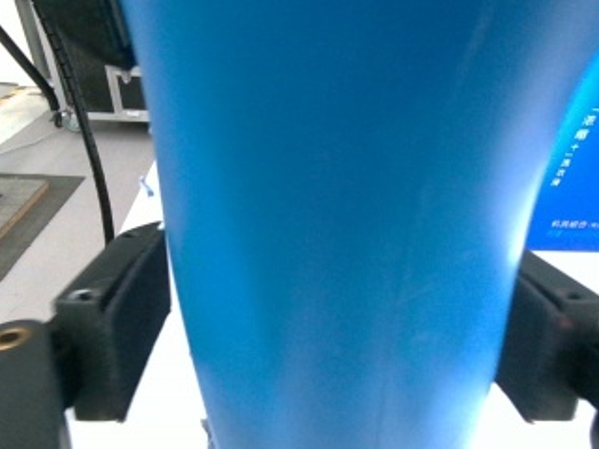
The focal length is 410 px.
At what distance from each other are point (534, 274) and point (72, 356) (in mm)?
86

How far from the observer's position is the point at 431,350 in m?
0.064

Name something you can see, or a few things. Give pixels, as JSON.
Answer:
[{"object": "bottle", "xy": [339, 188]}]

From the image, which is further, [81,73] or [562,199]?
[81,73]

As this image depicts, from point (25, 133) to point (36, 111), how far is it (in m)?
0.258

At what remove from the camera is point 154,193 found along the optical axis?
0.362 meters

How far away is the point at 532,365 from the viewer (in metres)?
0.077

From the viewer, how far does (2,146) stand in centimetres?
176.7

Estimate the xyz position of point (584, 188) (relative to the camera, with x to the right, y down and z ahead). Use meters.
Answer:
(0.195, -0.025, 0.294)

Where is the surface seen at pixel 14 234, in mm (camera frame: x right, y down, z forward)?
(-958, 35, 1287)

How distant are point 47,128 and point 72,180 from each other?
1.944ft

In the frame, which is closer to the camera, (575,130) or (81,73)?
(575,130)

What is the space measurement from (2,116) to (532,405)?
2.556m

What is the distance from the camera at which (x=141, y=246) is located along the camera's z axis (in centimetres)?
8.6

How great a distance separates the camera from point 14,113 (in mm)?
2039

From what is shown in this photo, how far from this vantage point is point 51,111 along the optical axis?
2057mm

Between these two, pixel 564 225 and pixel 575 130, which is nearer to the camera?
pixel 575 130

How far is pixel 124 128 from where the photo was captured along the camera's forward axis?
2012 mm
